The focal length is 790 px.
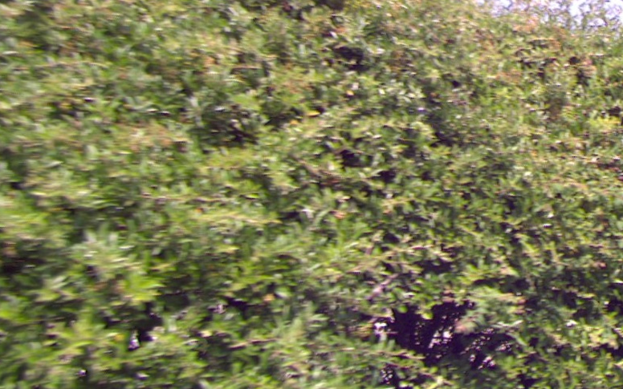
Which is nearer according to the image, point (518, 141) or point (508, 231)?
point (508, 231)

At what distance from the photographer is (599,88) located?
2.04 m

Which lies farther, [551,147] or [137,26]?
[137,26]

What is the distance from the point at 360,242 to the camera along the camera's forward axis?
1483mm

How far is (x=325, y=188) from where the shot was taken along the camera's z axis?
158 cm

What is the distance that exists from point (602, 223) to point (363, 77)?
65cm

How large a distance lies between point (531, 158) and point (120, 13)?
3247 cm

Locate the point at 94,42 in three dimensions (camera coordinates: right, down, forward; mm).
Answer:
(-7902, -5538, 32368)

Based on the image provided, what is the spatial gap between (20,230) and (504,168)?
990mm

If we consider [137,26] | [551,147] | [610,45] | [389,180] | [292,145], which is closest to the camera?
[292,145]

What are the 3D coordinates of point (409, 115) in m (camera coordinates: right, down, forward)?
(0.22, -0.17, 1.77)

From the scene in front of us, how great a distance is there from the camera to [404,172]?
5.64ft

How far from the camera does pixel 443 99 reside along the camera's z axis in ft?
6.15

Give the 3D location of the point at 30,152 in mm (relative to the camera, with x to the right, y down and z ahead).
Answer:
(-560, -83, 1800)

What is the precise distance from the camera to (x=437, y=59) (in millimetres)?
1767

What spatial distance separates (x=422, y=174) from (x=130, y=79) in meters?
0.76

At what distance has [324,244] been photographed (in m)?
1.54

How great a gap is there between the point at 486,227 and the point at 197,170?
0.62m

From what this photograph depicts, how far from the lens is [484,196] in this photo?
68.1 inches

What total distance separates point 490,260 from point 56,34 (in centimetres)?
3237

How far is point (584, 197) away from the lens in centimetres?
161

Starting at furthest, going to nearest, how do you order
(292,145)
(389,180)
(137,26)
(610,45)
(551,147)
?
(137,26), (610,45), (551,147), (389,180), (292,145)
